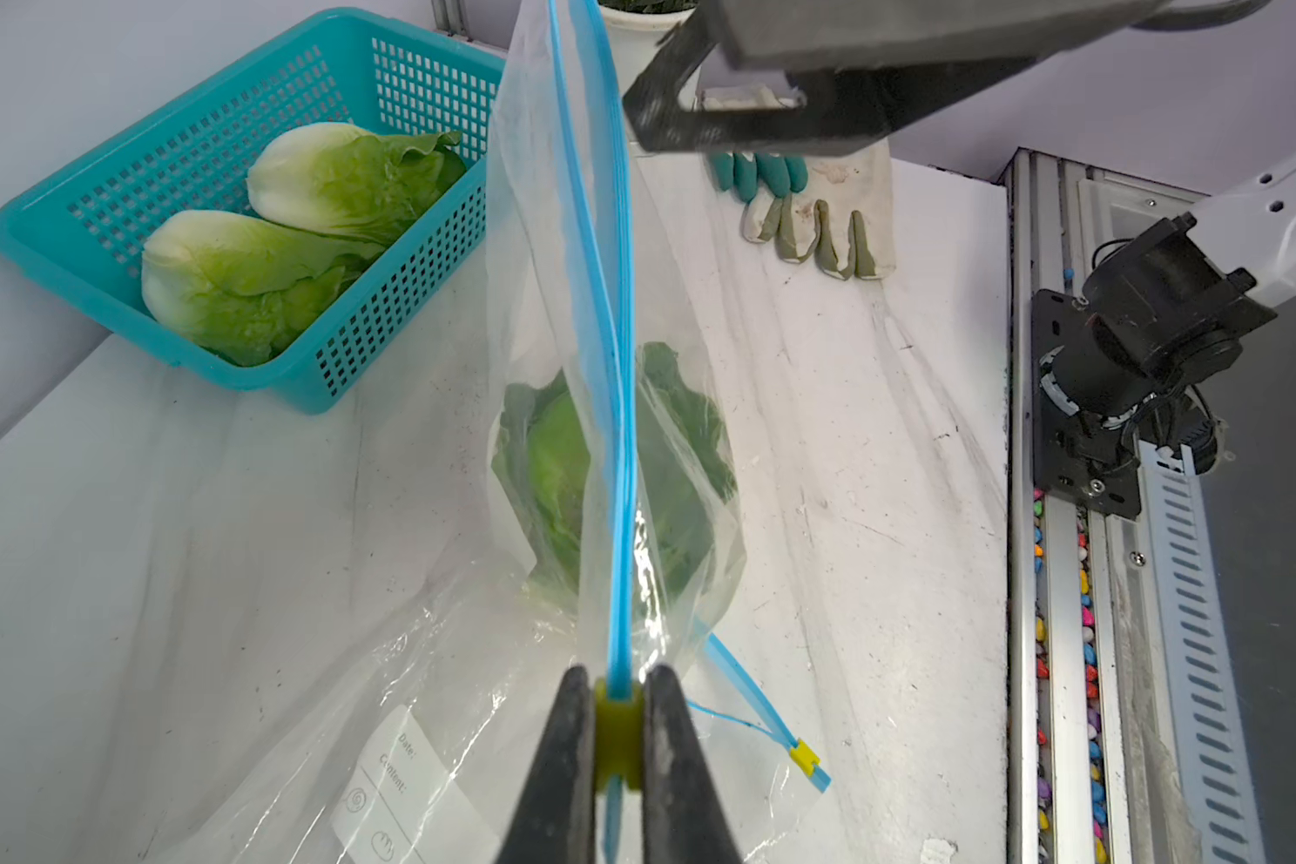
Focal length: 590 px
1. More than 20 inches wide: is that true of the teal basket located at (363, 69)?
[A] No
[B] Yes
A
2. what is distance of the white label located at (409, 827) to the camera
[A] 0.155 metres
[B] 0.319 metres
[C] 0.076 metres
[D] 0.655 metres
B
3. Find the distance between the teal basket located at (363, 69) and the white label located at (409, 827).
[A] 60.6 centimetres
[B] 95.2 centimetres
A
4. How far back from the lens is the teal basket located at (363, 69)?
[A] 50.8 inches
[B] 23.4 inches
B
